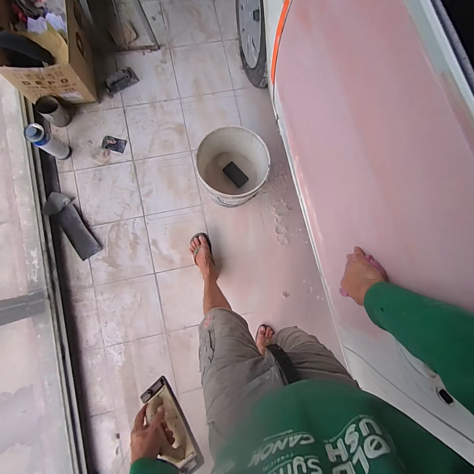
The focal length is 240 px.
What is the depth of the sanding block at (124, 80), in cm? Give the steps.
Edge pixels: (105, 89), (134, 72)
Physical size ≈ 17.5 cm
Size in the image = √((134 − 105)² + (89 − 72)²) = 34 px
Depth = focal length × physical size / size in the image = 240 × 17.5 / 34 = 123.5 cm
